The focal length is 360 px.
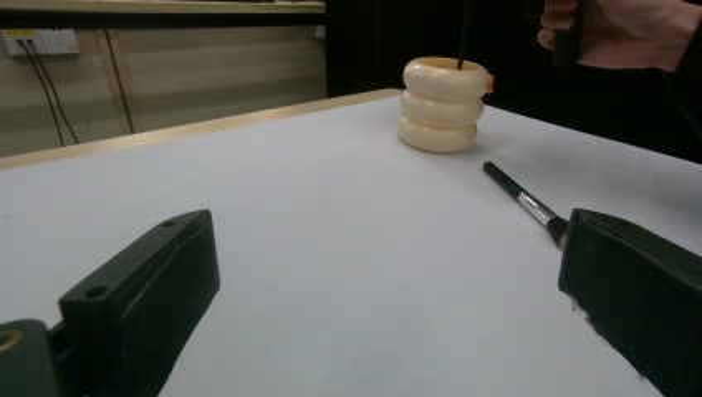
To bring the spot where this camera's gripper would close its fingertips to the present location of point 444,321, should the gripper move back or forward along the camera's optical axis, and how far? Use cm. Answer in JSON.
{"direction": "forward", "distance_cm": 10.6}

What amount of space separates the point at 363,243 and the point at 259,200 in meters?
0.107

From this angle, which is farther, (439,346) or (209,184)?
(209,184)

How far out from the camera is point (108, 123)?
133.1cm

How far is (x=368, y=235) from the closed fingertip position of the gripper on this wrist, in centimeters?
17.7

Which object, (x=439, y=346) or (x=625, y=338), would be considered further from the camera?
(x=439, y=346)

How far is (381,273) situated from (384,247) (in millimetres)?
30

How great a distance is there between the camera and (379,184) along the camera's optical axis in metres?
0.365

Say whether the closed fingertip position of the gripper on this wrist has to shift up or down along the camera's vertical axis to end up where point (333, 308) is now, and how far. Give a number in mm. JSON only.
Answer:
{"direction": "down", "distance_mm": 60}

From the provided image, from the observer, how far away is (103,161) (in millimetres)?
368

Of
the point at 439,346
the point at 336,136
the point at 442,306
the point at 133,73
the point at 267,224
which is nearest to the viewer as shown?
the point at 439,346

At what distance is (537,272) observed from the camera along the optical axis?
264mm

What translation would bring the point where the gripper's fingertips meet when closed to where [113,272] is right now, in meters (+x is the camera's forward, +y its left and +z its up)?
(-0.049, 0.053, -0.006)

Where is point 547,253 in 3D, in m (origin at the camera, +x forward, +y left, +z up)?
(0.284, -0.156, -0.044)

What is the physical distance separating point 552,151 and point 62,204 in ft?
1.777

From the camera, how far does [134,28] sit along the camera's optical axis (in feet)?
3.181

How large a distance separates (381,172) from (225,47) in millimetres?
1408

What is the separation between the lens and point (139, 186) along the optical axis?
33.2 cm

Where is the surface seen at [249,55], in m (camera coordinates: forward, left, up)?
(1.603, 0.457, 0.644)

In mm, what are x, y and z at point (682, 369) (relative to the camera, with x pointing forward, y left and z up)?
(61, -57, -29)

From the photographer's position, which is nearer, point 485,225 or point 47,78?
point 485,225

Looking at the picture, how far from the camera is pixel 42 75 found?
3.724 ft

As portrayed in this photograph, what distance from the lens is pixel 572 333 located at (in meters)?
0.218

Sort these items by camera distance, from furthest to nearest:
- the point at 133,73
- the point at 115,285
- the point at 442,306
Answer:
1. the point at 133,73
2. the point at 442,306
3. the point at 115,285

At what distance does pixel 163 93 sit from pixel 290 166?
1304mm

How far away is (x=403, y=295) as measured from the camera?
0.236 m

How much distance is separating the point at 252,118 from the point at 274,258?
0.367 meters
